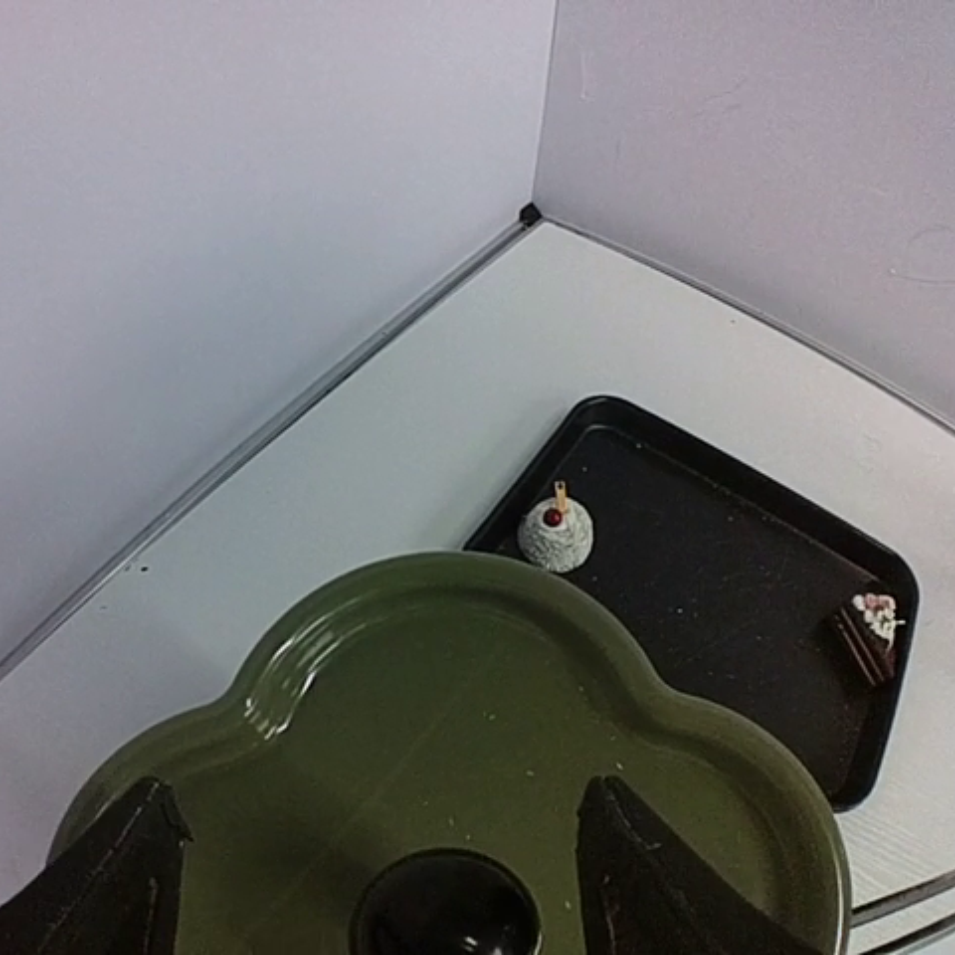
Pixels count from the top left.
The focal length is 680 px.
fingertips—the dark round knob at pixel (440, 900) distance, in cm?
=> 1.7 cm.
